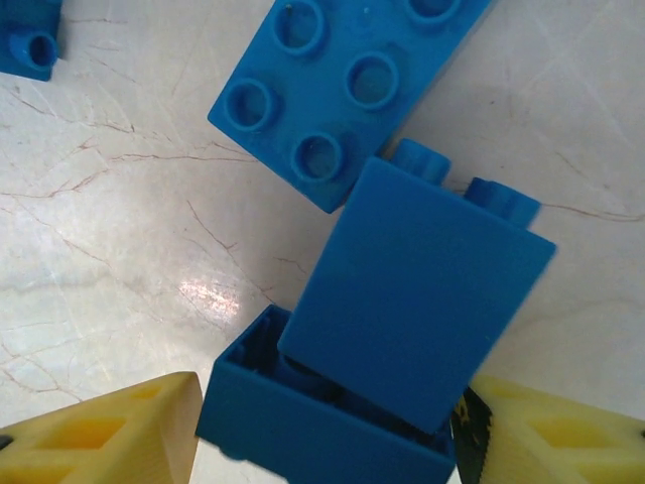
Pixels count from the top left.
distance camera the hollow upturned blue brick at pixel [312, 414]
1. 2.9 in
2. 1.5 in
1
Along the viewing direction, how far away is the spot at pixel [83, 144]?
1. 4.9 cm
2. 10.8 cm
2
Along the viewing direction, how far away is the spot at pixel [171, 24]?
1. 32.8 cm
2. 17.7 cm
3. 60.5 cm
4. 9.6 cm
4
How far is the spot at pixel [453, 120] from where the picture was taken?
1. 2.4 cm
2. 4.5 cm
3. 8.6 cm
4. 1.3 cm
3
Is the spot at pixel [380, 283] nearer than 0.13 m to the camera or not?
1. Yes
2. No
1
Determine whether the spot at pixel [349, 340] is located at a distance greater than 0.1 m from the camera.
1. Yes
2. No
2
